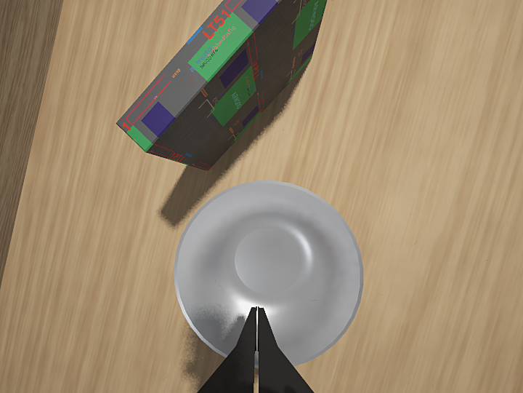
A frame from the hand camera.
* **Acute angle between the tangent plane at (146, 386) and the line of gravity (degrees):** 90 deg
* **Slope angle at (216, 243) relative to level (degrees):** 38 deg
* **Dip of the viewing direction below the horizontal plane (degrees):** 86 deg
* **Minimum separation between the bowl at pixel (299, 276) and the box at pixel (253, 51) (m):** 0.033 metres
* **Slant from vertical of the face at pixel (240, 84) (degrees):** 0 deg
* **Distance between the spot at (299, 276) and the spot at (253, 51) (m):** 0.211 metres
